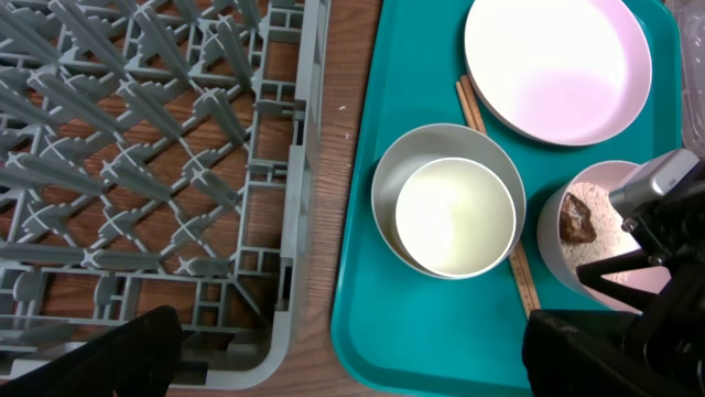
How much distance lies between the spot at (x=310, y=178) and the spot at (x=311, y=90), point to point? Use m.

Around 0.058 meters.

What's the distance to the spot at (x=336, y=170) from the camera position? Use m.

Around 0.316 meters.

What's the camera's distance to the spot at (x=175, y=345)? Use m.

Around 0.093 meters.

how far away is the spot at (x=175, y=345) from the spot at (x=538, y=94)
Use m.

Around 0.365 meters.

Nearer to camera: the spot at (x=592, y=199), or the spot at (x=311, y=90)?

The spot at (x=311, y=90).

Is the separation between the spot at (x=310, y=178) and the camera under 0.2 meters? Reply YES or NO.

NO.

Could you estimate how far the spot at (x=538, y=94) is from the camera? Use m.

Around 0.344 meters.

